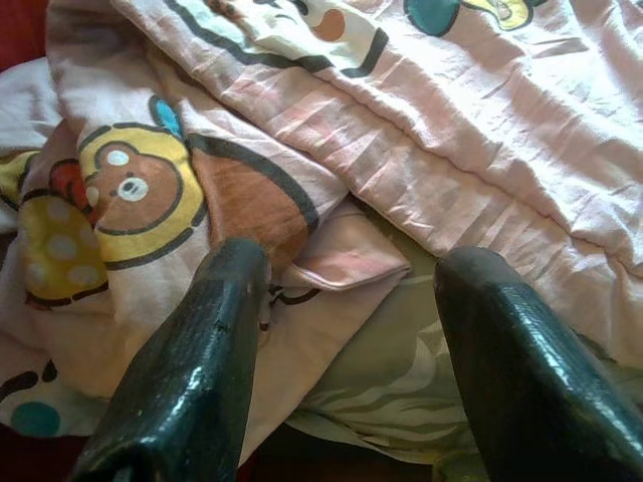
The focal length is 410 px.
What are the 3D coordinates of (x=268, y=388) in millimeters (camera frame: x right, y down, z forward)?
(-32, 90, 246)

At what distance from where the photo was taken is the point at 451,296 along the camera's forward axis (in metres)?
0.092

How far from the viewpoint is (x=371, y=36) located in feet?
0.912

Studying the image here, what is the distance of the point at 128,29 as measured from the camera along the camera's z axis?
0.781 ft

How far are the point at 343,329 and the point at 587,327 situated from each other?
0.138 metres

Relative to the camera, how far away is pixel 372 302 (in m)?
0.245

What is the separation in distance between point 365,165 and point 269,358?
0.131 m

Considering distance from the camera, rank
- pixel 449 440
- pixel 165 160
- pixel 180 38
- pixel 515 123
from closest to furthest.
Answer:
pixel 165 160, pixel 180 38, pixel 515 123, pixel 449 440

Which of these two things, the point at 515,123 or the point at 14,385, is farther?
the point at 515,123

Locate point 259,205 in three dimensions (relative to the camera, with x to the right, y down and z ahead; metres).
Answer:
(-0.033, -0.019, 0.214)

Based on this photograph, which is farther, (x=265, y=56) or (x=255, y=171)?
(x=265, y=56)

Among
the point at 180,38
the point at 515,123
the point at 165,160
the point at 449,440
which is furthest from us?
the point at 449,440

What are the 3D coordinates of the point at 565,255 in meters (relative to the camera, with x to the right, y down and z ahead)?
(0.139, 0.008, 0.227)

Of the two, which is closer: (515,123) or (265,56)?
(265,56)

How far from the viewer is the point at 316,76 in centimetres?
25.2

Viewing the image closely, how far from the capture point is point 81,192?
0.208 metres

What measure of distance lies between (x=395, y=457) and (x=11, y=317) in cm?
31.0

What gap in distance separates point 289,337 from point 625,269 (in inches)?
7.66

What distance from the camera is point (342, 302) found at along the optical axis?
0.242 metres

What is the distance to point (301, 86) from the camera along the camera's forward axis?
248mm

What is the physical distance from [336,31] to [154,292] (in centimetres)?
22.1

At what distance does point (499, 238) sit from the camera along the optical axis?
0.773 ft

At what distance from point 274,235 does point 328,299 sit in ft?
0.179
